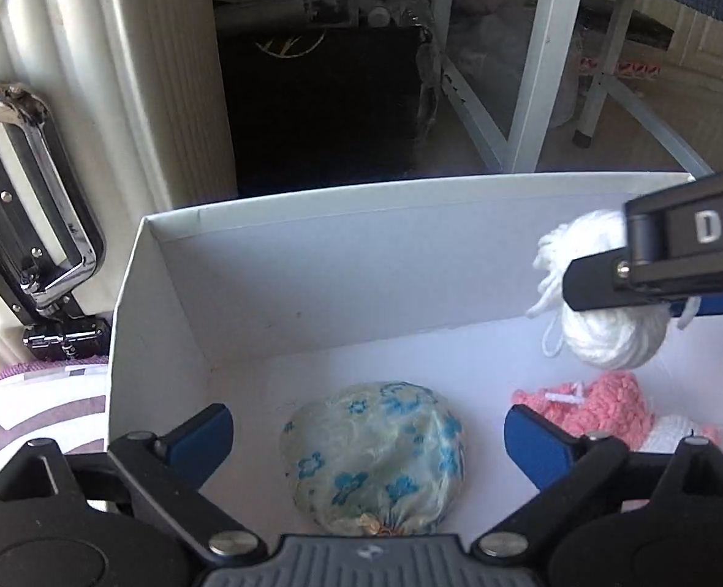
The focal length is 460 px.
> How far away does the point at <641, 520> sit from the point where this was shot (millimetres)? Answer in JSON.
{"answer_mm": 57}
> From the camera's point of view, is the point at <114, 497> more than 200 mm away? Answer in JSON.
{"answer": false}
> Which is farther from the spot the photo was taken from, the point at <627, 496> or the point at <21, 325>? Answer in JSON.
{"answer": "point at <21, 325>"}
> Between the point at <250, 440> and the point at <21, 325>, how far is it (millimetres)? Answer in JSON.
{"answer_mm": 188}
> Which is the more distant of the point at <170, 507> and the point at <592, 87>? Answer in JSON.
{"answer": "point at <592, 87>"}
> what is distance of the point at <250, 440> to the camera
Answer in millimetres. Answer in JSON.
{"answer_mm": 230}
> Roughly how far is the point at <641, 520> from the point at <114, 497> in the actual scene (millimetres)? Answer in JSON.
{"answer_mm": 104}
